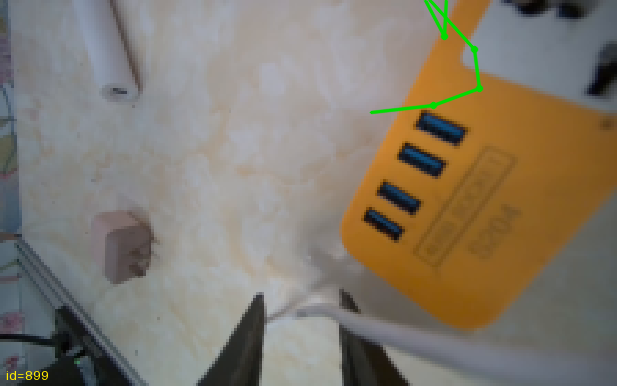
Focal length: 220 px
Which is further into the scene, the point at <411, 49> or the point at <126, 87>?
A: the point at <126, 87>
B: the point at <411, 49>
A
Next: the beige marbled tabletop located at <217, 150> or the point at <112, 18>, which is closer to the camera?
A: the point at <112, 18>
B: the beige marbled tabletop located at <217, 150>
B
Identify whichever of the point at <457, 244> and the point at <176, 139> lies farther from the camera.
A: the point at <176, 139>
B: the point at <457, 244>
A
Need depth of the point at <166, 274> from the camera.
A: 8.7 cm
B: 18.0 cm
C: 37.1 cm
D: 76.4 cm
B
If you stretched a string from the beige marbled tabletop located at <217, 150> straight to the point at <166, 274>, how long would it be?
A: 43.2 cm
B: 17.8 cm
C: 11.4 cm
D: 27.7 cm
C
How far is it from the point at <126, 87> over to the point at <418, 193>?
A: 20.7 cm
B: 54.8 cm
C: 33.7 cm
A
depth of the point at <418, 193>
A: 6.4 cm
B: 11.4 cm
A
